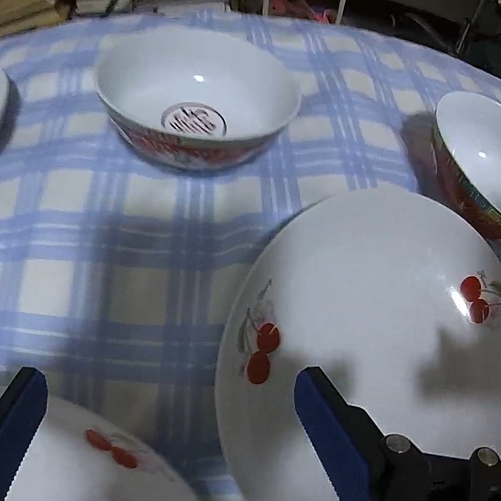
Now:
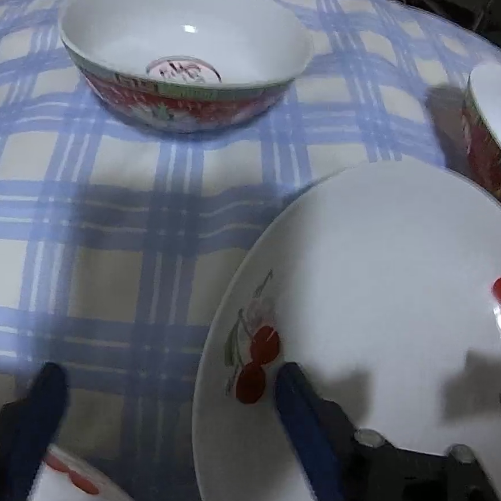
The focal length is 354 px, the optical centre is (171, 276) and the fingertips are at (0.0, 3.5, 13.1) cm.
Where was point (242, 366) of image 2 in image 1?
[251, 354]
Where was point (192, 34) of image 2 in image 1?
[201, 82]
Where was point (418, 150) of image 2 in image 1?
[393, 175]
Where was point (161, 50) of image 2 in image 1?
[175, 97]
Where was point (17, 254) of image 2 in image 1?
[65, 272]
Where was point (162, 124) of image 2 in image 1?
[181, 165]
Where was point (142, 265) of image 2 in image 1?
[169, 279]
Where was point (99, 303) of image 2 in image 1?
[134, 310]
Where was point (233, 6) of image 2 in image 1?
[234, 58]
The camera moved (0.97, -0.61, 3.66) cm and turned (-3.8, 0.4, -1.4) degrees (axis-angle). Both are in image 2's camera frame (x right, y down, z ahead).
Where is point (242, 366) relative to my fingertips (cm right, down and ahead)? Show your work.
Same point in image 1: (251, 354)
Lens distortion: small
Without the rotation = (251, 354) rotated by (3.8, -0.4, 1.4) degrees = (246, 331)
Disparity in y = 331 - 366 = -35 px
Pixels from centre = 331 - 276 = 55 px
Depth = (focal length × move down - pixels from centre × move ahead) / disparity = (354 × (-0.61) - 55 × 3.66) / (-35) = (-215.94 - 201.3) / (-35) = -417.24 / (-35) = 11.9 cm
Right of the camera = (x - centre x) × depth / focal length = (242 - 171) × 11.9 / 354 = 2.4 cm
Down from the camera = (y - centre y) × depth / focal length = (366 - 276) × 11.9 / 354 = 3.0 cm
Offset = (right, down, depth) - fingertips = (2.4, 3.0, 11.9) - (0.0, 3.5, 13.1) = (2.4, -0.5, -1.2) cm
Would the fingertips close on that exact spot? maybe
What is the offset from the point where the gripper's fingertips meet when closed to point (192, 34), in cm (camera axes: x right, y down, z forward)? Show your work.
Same point in image 1: (201, 82)
Lens distortion: too large to triangulate
Estimated depth ≈ 16.4 cm
Right of the camera ≈ 1.2 cm
Down from the camera ≈ -13.6 cm
Offset = (right, down, depth) - fingertips = (1.2, -13.6, 16.4) - (0.0, 3.5, 13.1) = (1.2, -17.1, 3.3) cm
Would the fingertips close on that exact spot? no
